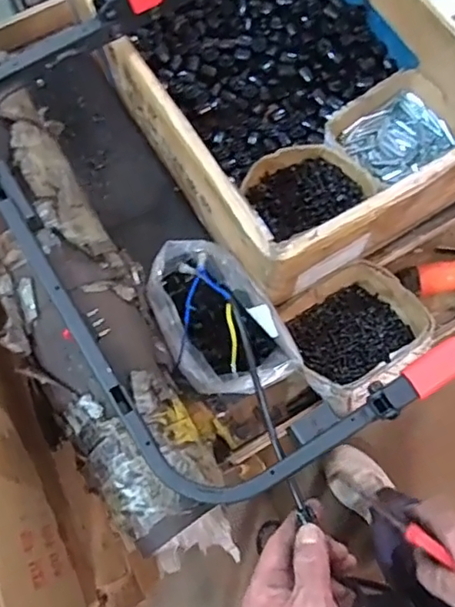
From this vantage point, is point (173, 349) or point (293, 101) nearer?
point (173, 349)

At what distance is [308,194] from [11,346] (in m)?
0.396

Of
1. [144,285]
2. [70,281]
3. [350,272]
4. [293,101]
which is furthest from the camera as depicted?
[293,101]

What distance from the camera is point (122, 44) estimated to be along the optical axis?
2.151 ft

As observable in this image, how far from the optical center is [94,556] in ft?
2.193

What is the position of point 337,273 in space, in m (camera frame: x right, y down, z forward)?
(0.138, -0.039, 0.742)

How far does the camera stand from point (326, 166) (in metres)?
0.738

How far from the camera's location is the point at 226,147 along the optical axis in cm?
79.4

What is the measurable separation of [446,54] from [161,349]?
1.584 ft

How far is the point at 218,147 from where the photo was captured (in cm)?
79.4

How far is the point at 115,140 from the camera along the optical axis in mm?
859

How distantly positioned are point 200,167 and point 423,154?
313 millimetres

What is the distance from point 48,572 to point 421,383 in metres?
0.362

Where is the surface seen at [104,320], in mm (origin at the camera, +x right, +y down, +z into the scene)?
(-114, 16, 549)

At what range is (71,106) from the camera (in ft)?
2.748

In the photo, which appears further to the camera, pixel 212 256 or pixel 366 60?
pixel 366 60

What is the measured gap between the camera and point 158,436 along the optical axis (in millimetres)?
528

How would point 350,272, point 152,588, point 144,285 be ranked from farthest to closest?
point 152,588 → point 350,272 → point 144,285

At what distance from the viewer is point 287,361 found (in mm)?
661

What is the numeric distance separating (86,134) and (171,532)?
57.7 cm

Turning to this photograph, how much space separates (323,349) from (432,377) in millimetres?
259

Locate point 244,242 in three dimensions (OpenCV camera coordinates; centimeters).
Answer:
(1.8, -6.5, 62.3)

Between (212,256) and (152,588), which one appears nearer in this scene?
(212,256)
